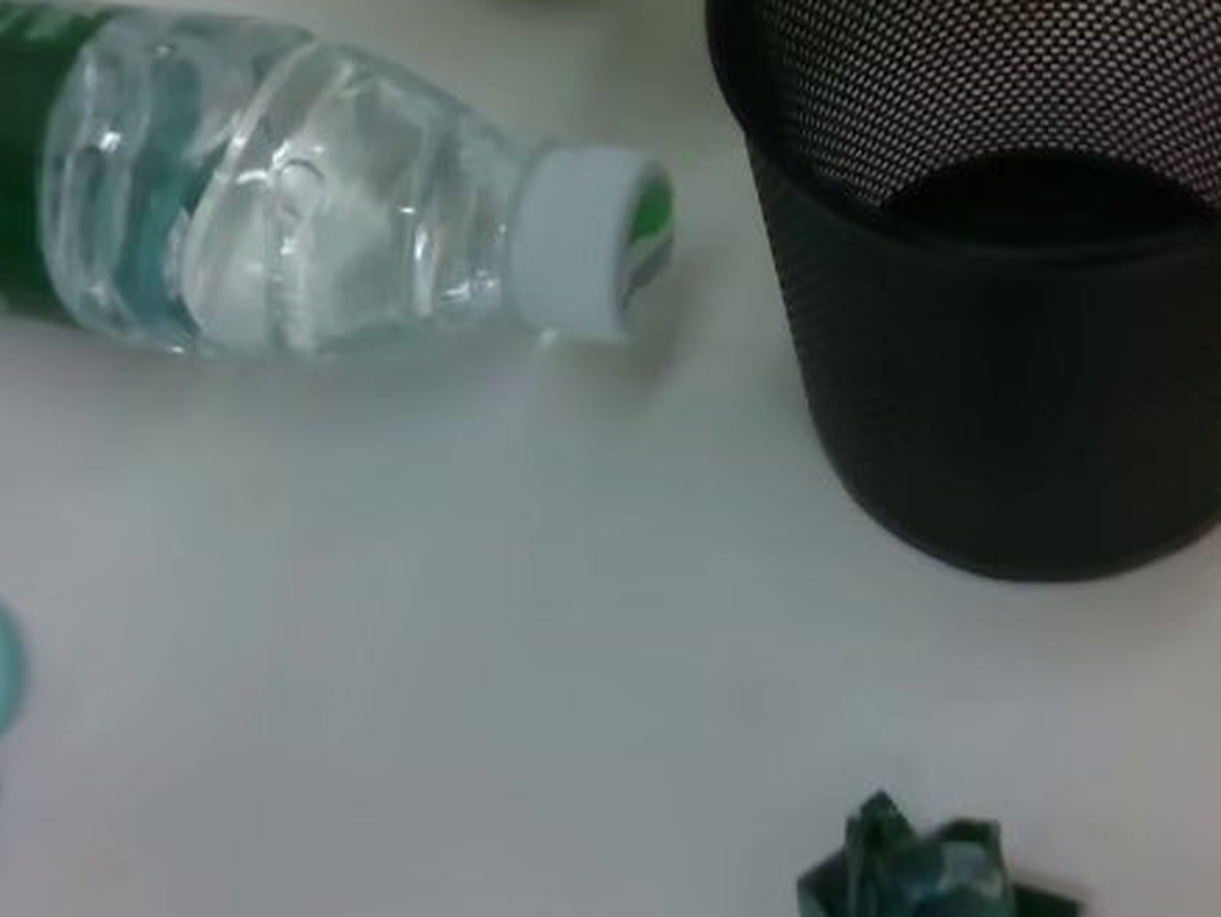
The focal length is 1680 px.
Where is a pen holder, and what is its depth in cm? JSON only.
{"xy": [1060, 137], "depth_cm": 29.2}
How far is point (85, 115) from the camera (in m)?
0.28
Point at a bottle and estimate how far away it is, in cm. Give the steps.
Pixel: (190, 210)
Edge pixels: (194, 356), (234, 18)
Apparent size = √((234 - 194)² + (356 - 18)²) = 340 px
Physical size ≈ 5.8 cm
Depth = focal length · physical size / apparent size = 1680 · 5.8 / 340 = 28.7 cm
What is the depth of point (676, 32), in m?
0.34
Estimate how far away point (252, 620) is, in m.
0.29
